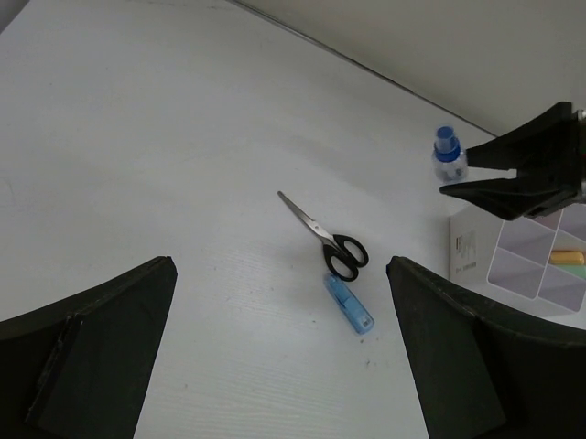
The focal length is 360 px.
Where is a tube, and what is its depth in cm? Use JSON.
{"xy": [348, 305], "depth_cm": 45.7}
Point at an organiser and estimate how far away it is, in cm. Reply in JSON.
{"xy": [536, 265], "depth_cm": 50.9}
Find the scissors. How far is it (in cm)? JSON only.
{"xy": [329, 240], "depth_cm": 49.0}
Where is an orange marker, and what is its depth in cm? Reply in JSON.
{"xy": [568, 259], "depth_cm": 55.5}
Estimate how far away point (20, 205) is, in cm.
36.3
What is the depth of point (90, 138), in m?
0.417
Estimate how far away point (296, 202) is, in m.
0.497
